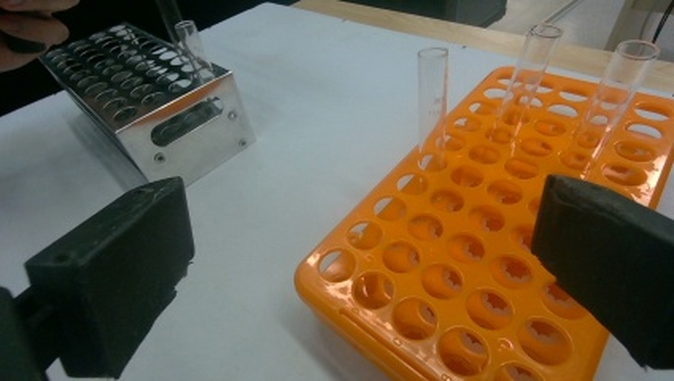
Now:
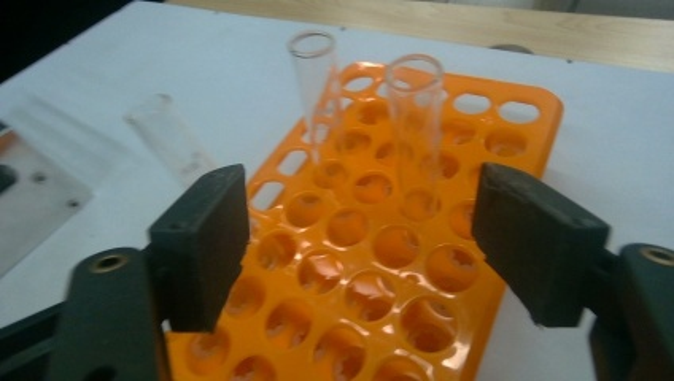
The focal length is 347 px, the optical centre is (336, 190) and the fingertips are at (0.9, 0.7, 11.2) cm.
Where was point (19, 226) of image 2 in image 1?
[210, 149]
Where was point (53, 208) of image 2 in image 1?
[231, 142]
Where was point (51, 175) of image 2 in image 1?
[239, 115]
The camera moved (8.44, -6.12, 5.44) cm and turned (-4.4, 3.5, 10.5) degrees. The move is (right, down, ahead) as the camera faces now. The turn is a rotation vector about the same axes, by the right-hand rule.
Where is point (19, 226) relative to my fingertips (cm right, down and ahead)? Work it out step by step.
Same point in image 1: (210, 149)
Lens distortion: small
With the camera's turn undone = (210, 149) rotated by (4.4, -3.5, -10.5) degrees = (176, 147)
Shift in x = 176 - 19 = 157 px
Pixels from centre = 176 - 336 = -160 px
Depth = (focal length * move right - pixels from centre * move ahead) / shift = (347 * 8.44 - (-160) * 5.44) / 157 = (2928.68 - (-870.4)) / 157 = 3799.08 / 157 = 24.2 cm
Right of the camera ~ -22.3 cm
Down from the camera ~ 2.5 cm
Offset = (right, down, depth) - fingertips = (-22.3, 2.5, 24.2) - (0.9, 0.7, 11.2) = (-23.2, 1.8, 13.0) cm
If I closed now, would that point be between the fingertips? no
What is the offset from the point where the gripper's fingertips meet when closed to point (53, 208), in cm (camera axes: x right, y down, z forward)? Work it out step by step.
Same point in image 1: (231, 142)
Lens distortion: small
With the camera's turn undone = (231, 142) rotated by (4.4, -3.5, -10.5) degrees = (196, 136)
Shift in x = 196 - 53 = 143 px
Pixels from centre = 196 - 336 = -140 px
Depth = (focal length * move right - pixels from centre * move ahead) / shift = (347 * 8.44 - (-140) * 5.44) / 143 = (2928.68 - (-761.6)) / 143 = 3690.28 / 143 = 25.8 cm
Right of the camera ~ -21.3 cm
Down from the camera ~ 1.4 cm
Offset = (right, down, depth) - fingertips = (-21.3, 1.4, 25.8) - (0.9, 0.7, 11.2) = (-22.2, 0.7, 14.6) cm
If I closed now, would that point be between the fingertips? no
